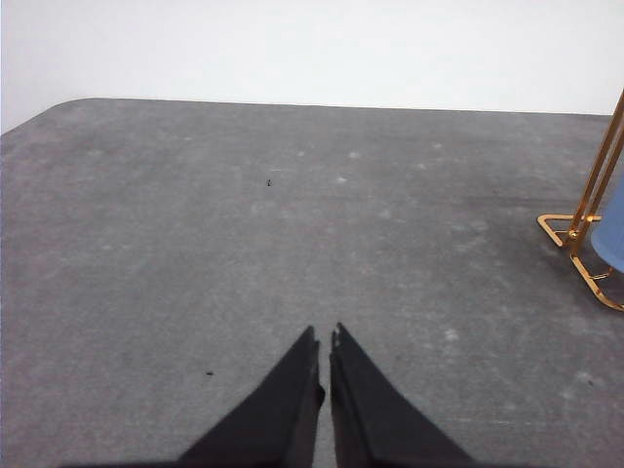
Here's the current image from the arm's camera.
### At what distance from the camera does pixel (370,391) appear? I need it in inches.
approx. 3.5 in

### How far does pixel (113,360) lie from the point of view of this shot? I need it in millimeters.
approx. 263 mm

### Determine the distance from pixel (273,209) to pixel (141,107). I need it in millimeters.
approx. 379 mm

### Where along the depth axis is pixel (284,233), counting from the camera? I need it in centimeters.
approx. 38.5 cm

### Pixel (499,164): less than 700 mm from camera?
yep

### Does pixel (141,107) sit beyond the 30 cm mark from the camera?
yep

